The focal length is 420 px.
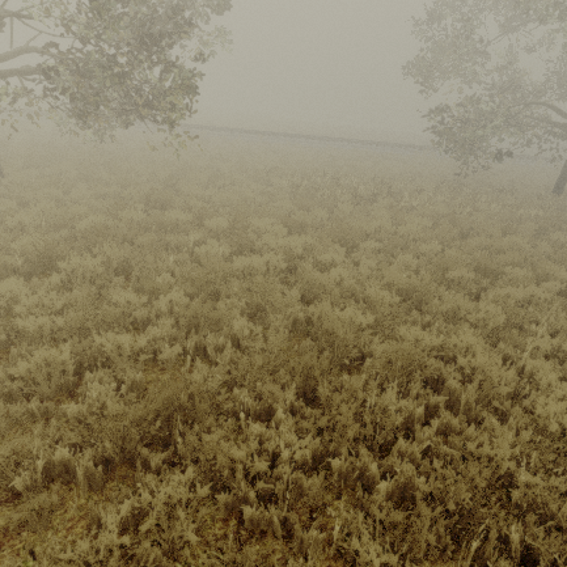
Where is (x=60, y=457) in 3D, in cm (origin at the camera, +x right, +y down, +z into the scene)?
(-198, 154, 377)

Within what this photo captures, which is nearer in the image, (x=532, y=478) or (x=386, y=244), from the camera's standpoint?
(x=532, y=478)

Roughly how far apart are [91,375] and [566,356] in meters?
6.59

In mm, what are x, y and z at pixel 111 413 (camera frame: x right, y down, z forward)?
(-1518, 1140, 3743)

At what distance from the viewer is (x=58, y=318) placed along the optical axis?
559cm

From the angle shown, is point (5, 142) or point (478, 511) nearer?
point (478, 511)

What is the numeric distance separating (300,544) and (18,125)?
27.7m

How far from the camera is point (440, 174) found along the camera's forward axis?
73.3ft

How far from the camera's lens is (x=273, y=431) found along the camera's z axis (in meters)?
4.20

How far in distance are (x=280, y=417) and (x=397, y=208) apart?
941 cm

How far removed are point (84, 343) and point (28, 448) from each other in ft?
5.35

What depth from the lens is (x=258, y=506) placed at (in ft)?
12.2

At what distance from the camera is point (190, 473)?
135 inches

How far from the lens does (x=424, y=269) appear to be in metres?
9.17

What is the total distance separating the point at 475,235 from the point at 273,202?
6.22 m

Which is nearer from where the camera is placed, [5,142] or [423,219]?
[423,219]

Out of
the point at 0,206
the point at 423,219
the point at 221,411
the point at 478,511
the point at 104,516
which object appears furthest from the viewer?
the point at 423,219

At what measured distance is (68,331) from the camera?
17.9ft

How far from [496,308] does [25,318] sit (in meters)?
7.24

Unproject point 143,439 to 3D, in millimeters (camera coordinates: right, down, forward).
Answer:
(-1357, 1501, 4109)

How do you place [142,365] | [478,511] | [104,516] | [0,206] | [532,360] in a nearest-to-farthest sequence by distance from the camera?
1. [104,516]
2. [478,511]
3. [142,365]
4. [532,360]
5. [0,206]
